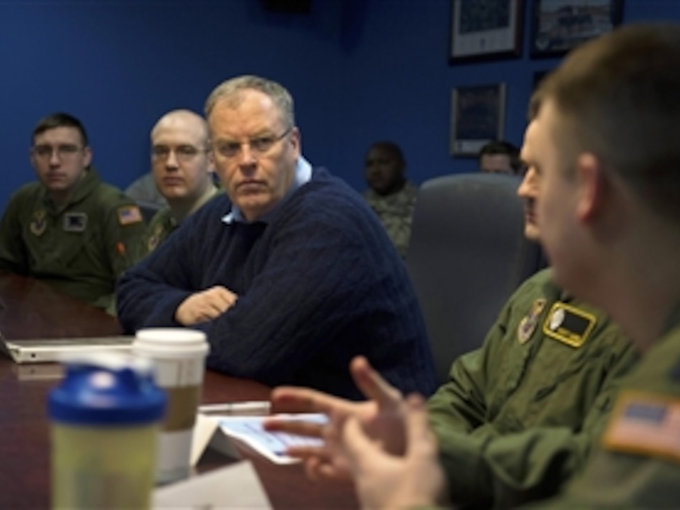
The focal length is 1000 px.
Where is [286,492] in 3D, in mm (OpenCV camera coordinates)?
(-64, 283, 1198)

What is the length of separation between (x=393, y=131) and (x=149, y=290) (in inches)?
167

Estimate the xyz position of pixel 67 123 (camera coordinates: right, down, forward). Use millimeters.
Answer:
(-1185, -573, 4392)

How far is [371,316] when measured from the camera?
2.11 meters

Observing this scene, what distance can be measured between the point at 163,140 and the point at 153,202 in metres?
2.11

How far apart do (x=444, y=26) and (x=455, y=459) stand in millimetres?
5151

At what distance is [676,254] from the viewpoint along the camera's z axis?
885 millimetres

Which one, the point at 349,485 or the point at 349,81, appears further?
the point at 349,81

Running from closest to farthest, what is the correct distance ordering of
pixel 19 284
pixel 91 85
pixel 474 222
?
pixel 474 222, pixel 19 284, pixel 91 85

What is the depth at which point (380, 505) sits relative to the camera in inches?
36.0

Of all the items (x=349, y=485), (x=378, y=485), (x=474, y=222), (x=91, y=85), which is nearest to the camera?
(x=378, y=485)

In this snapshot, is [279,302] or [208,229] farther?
[208,229]

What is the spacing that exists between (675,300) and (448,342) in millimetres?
1674

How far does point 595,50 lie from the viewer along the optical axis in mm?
933

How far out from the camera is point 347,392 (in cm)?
205

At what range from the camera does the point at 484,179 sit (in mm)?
2518

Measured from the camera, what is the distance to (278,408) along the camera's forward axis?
137 cm

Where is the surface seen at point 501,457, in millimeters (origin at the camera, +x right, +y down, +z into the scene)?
(187, 235, 1162)

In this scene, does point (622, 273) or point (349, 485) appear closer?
point (622, 273)

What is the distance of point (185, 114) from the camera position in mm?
3741

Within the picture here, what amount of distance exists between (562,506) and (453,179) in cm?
187

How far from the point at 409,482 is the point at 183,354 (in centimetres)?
30

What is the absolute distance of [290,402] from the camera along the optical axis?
1.22 meters
